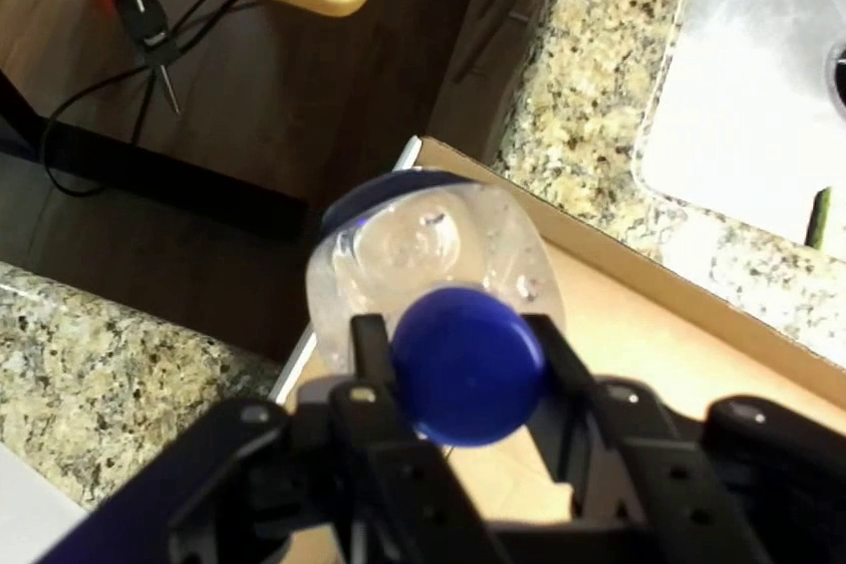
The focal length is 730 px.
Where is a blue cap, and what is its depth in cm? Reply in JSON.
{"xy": [467, 357], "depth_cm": 14.9}
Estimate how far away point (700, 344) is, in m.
0.472
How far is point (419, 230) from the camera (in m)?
0.182
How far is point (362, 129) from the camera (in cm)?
129.4
